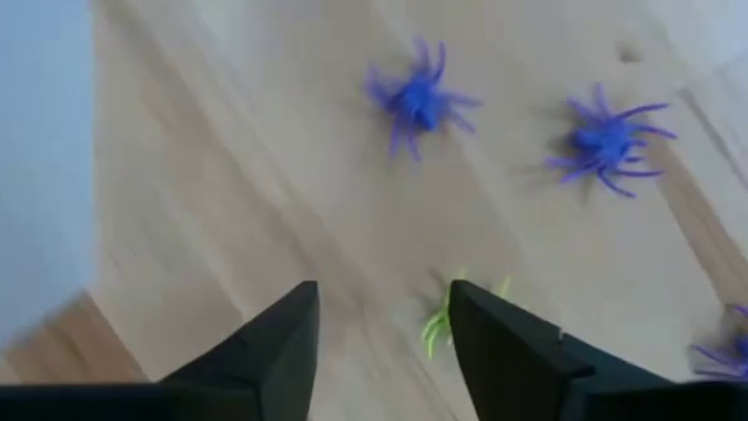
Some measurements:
Question: Suppose this photo were printed on window glass so it reads correctly from indoors. Seen from indoors, is the green spider seen at (437, 326) to the left or right of the small purple spiky plastic spider seen at (727, 360)?
Answer: left

Question: If the green spider seen at (437, 326) and the small purple spiky plastic spider seen at (727, 360) were packed in a box in reverse order from how the photo shows them, which side would the small purple spiky plastic spider seen at (727, 360) be on, right or left?
Answer: left

